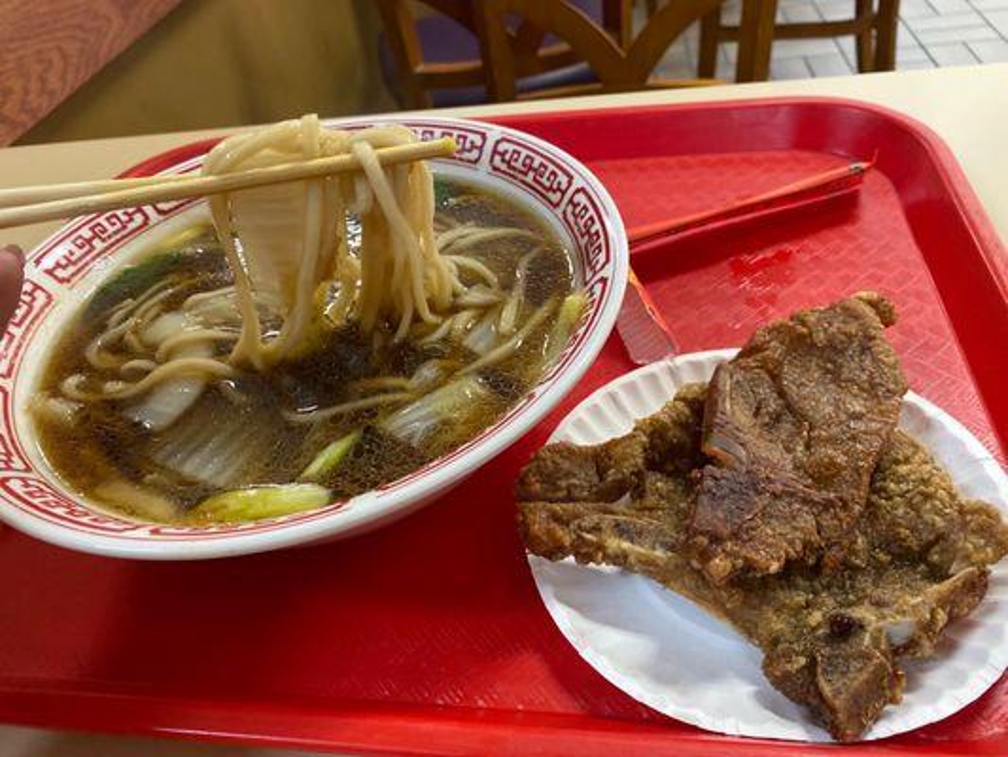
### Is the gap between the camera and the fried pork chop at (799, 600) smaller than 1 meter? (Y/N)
Y.

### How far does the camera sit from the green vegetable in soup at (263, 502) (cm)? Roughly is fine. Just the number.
48

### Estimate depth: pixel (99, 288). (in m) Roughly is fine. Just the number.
0.59

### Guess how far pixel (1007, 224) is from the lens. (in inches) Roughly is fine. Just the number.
24

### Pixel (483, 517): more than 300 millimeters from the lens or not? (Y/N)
Y.

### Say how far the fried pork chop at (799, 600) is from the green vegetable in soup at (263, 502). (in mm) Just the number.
193

